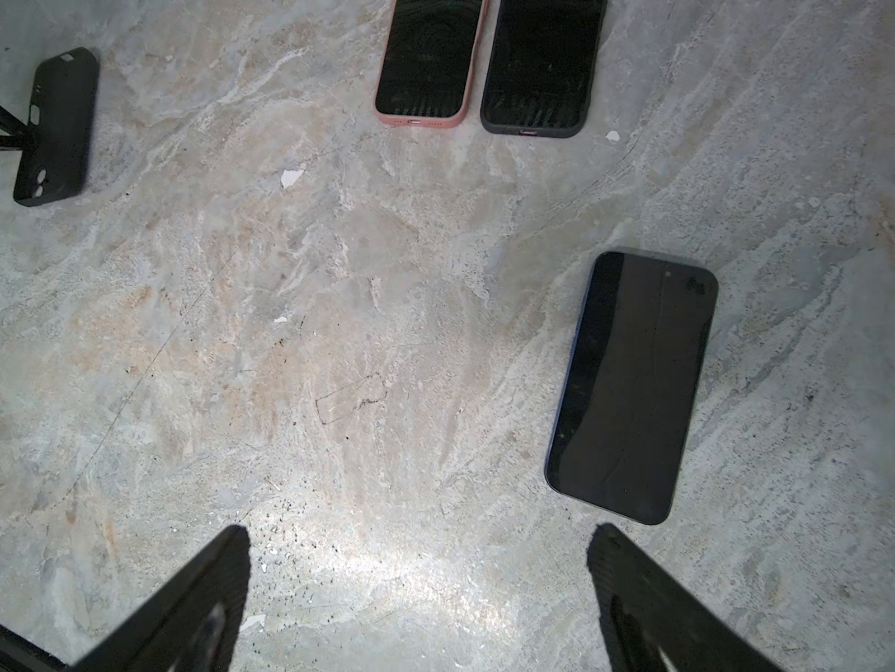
If the image were displayed upside down on a monitor, which of the bare phone at column 631, row 387 or the pink-cased phone at column 428, row 57 would a viewer see further up the screen? the bare phone
To get the black-cased phone at column 541, row 63 closer to the gripper, should someone slide it left or right in the camera image? left
From the camera's view, which side of the pink-cased phone at column 428, row 57 faces away from the bare phone at column 631, row 387, right or left, so a sideways reach there won't hit the bare phone at column 631, row 387? left
If the bare phone at column 631, row 387 and the pink-cased phone at column 428, row 57 were packed into a tray keeping their left-to-right order from the photo, which end would the pink-cased phone at column 428, row 57 go in, right or left? left
